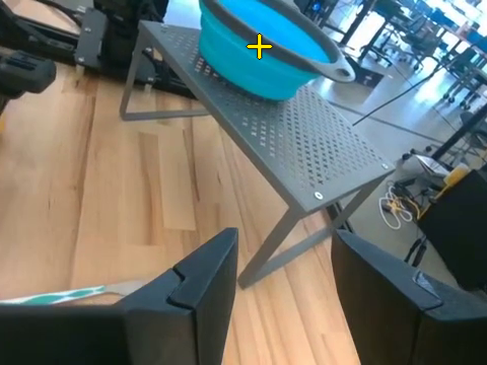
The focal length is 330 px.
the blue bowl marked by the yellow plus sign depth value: 32.6 centimetres
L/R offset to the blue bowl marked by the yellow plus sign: left: 1.3 centimetres
